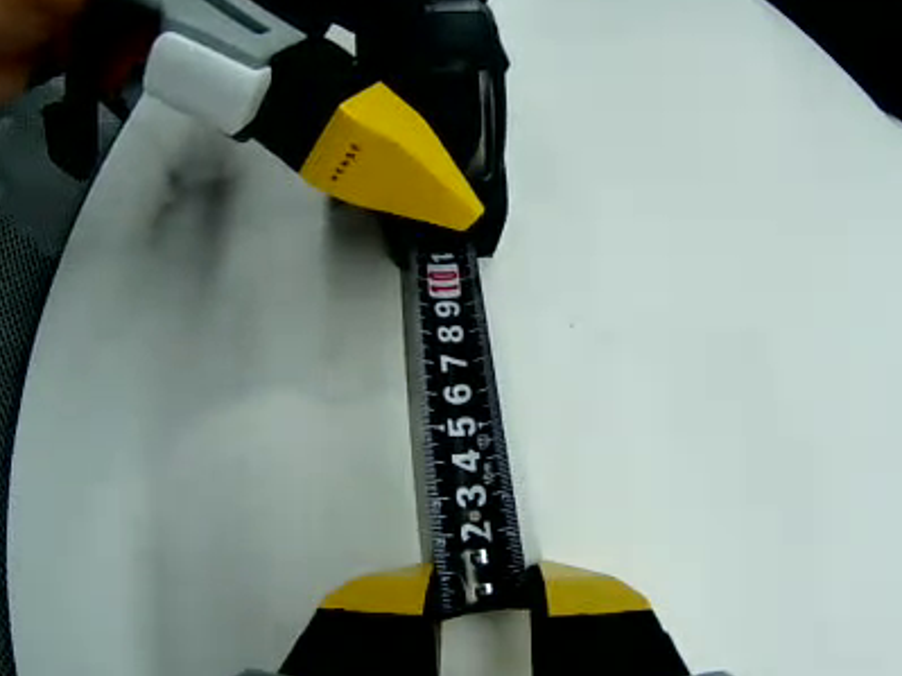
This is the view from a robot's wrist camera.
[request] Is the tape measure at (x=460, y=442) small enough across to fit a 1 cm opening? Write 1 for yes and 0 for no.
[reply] 0
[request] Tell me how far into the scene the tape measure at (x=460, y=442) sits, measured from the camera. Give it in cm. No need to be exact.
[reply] ~13 cm
